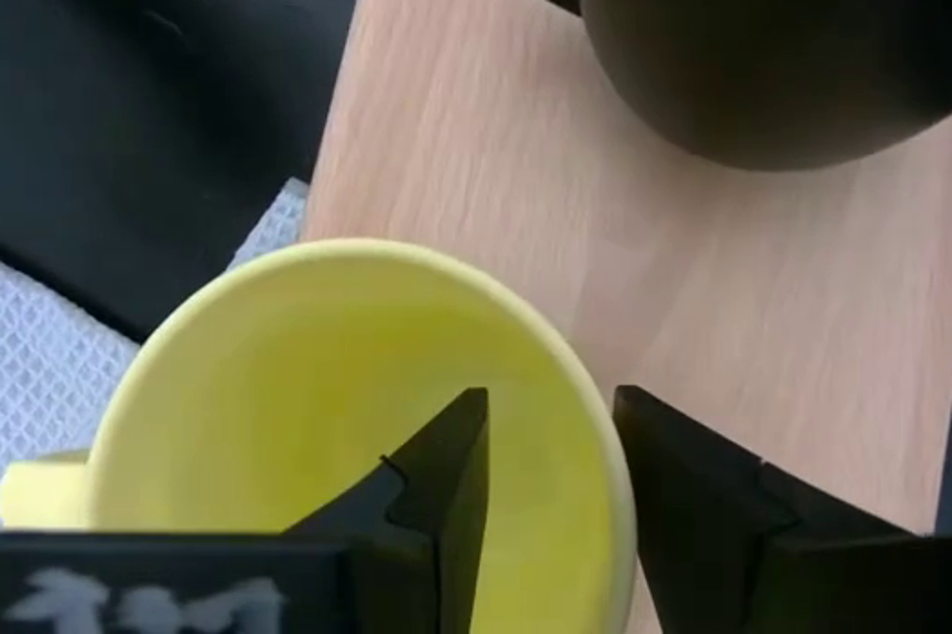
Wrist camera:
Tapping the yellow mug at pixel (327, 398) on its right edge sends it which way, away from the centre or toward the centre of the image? away from the centre
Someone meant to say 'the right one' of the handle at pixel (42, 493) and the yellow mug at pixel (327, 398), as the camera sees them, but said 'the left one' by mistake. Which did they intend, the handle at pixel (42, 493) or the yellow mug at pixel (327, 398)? the yellow mug
